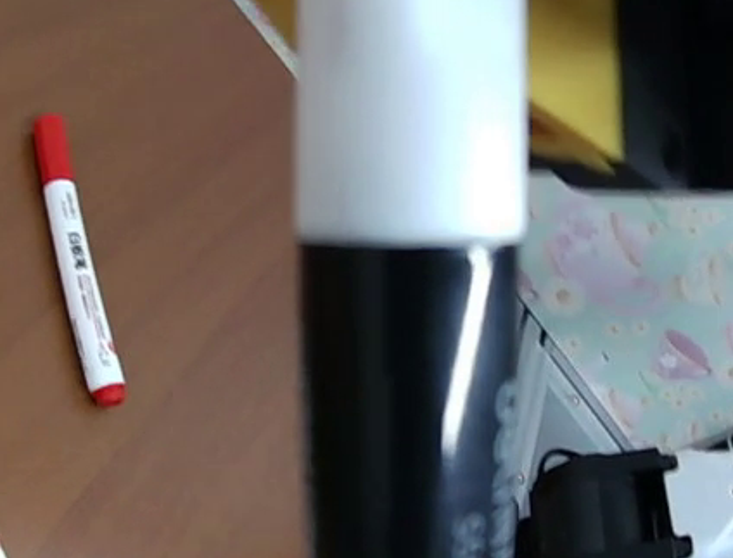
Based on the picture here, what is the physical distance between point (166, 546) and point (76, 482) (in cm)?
4.9

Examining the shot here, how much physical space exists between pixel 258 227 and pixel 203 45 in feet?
0.461

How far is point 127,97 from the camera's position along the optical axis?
15.62 inches

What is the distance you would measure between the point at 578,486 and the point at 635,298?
33.5 cm

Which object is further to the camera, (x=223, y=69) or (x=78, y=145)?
(x=223, y=69)

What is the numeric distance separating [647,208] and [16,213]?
1.595 feet

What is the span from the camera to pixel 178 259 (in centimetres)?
37.7

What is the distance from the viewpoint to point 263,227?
1.443ft

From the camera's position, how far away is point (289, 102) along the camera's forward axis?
1.711 feet

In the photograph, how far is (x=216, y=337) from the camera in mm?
373

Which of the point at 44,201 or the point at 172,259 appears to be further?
the point at 172,259

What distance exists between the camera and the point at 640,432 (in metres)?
0.698

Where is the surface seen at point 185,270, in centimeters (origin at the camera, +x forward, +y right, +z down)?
(37.7, -9.5, -0.4)

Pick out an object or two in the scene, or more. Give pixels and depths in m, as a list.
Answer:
- marker (407, 455): 0.047 m
- single pen (78, 261): 0.309 m

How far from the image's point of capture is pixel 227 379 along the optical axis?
366 millimetres

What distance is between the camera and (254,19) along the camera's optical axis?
1.806 ft

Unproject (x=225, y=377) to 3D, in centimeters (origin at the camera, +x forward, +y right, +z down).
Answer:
(36.5, -7.2, 5.0)

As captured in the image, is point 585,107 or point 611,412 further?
point 611,412
